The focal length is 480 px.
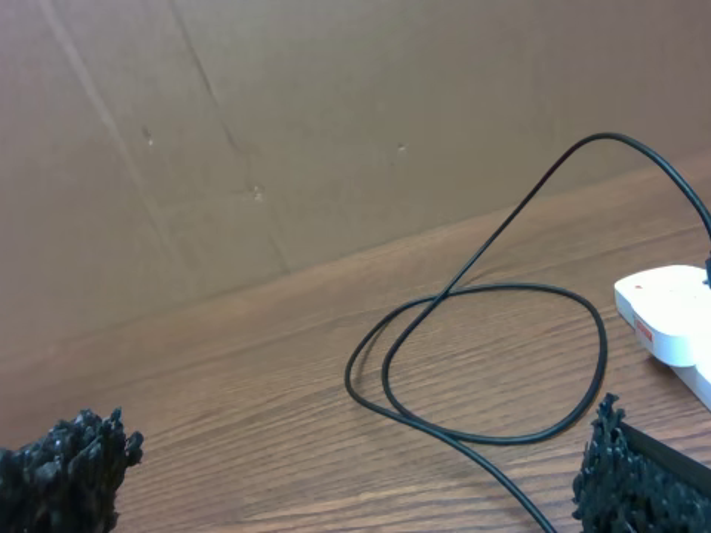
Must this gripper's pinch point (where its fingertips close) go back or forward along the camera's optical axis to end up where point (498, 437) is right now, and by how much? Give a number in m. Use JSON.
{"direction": "forward", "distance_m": 0.209}

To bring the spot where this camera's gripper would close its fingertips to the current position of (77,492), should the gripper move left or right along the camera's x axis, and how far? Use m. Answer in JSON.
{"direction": "left", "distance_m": 0.047}

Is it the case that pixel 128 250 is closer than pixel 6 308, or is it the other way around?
pixel 128 250

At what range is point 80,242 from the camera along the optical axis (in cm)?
66.3

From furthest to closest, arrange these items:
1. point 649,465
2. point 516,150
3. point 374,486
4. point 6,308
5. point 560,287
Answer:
point 6,308
point 516,150
point 560,287
point 374,486
point 649,465

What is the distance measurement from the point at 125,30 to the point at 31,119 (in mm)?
172

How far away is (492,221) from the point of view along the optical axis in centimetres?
58.2

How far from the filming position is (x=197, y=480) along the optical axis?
1.210 ft

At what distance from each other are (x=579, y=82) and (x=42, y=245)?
28.59 inches

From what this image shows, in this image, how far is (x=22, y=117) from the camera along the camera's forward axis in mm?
594

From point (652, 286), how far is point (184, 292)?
0.575 metres

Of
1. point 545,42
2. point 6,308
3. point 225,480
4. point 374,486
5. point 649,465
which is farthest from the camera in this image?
point 6,308

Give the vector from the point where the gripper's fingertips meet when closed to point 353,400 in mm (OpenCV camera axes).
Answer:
(-2, 73, 292)

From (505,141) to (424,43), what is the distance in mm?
148

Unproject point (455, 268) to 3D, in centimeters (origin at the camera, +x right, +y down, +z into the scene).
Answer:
(10.7, 0.2, 51.1)

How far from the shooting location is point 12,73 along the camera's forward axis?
572 mm

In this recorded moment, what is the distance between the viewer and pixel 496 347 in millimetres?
380

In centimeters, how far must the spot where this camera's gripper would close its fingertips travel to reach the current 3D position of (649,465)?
5.0

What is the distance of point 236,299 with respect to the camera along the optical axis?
646 millimetres

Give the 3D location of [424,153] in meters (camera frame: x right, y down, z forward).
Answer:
(0.084, -0.138, 0.585)

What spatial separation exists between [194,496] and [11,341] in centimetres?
56.9

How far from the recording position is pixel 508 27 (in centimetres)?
52.0

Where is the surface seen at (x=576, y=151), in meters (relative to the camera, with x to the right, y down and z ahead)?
(0.267, -0.138, 0.575)

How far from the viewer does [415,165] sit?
0.592m

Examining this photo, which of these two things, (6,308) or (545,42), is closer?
(545,42)

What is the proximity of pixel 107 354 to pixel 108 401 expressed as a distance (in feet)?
0.429

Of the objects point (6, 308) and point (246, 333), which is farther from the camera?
point (6, 308)
